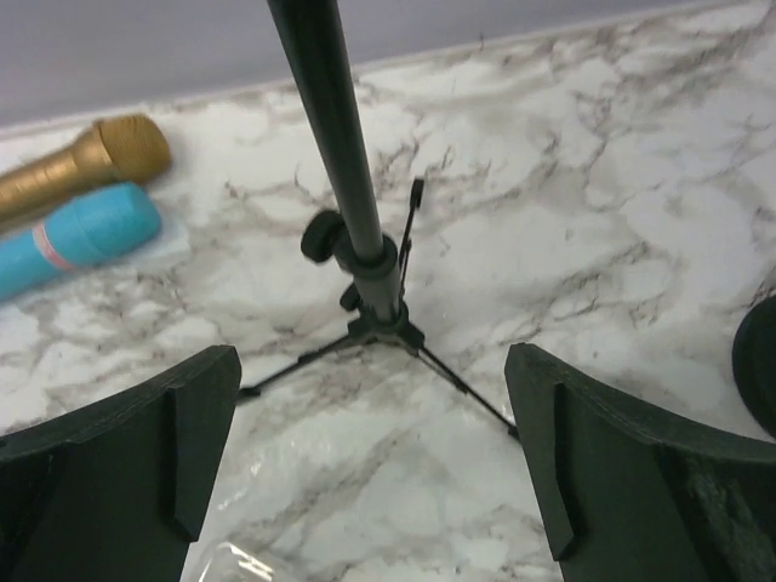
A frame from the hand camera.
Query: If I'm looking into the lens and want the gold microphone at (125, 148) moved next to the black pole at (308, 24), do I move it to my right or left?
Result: Left.
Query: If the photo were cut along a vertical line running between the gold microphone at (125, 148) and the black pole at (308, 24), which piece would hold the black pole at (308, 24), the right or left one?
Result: Right.
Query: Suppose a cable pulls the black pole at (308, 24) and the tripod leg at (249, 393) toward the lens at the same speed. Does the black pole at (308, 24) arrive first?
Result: Yes.
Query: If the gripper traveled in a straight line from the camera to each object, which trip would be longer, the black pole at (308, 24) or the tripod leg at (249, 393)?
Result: The tripod leg.
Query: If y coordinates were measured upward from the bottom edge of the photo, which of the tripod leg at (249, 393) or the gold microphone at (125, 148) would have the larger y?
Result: The gold microphone.
